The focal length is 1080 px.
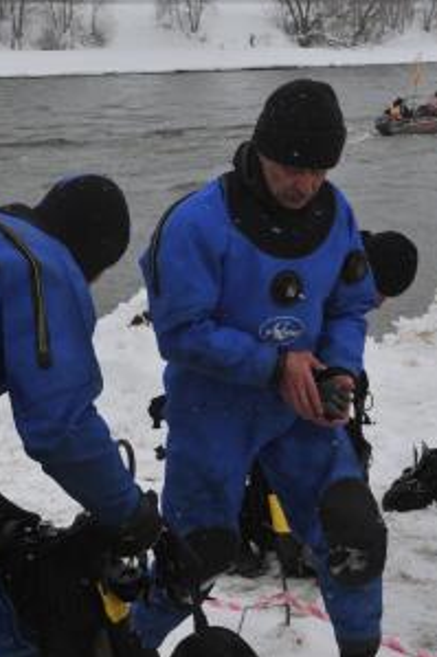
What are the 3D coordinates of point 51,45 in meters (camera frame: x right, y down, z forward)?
(-11.52, -19.39, 76.77)

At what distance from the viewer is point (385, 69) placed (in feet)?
211

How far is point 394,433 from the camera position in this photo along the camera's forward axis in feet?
21.3

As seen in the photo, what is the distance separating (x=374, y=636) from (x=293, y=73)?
195 ft

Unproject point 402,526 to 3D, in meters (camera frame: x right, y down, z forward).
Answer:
(0.87, 0.93, 5.05)

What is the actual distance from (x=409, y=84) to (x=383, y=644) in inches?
1968

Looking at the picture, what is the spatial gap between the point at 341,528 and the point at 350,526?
28mm

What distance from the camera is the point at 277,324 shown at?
330cm

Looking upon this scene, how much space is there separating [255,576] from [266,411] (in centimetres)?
146

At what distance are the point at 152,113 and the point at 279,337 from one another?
3462cm

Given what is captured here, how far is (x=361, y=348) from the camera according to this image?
11.6ft

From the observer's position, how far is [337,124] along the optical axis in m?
3.19

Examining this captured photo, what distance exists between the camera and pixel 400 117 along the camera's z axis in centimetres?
2807

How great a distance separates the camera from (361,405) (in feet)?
13.9

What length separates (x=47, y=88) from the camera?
165 ft

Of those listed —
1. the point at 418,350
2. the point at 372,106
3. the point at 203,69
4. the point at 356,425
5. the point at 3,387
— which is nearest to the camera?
the point at 3,387

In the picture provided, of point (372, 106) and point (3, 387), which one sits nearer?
point (3, 387)

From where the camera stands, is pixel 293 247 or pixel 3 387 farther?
pixel 293 247

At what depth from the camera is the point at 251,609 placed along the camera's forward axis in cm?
417

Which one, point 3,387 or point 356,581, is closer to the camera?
point 3,387

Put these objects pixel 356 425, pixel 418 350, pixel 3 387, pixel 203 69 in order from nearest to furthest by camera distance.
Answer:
pixel 3 387 < pixel 356 425 < pixel 418 350 < pixel 203 69

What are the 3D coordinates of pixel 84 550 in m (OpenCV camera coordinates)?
(-0.33, 0.55, 2.64)

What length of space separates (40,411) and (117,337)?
600 cm
